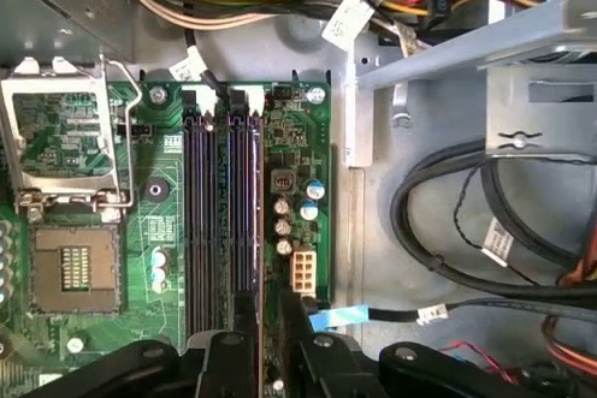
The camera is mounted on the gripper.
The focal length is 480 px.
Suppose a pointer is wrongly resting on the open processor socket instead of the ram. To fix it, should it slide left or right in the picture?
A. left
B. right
B

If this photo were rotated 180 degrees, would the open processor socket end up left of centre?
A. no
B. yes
A

